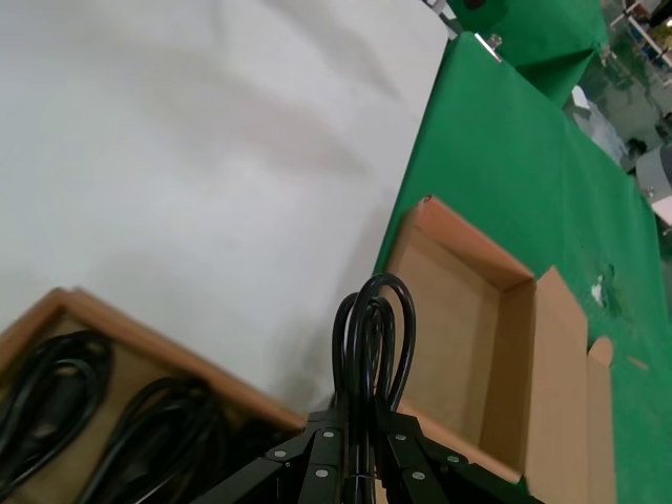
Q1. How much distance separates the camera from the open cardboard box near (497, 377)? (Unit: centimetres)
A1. The depth is 46.9 cm.

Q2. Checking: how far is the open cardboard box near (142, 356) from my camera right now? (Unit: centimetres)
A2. The open cardboard box near (142, 356) sits about 28.9 cm away.

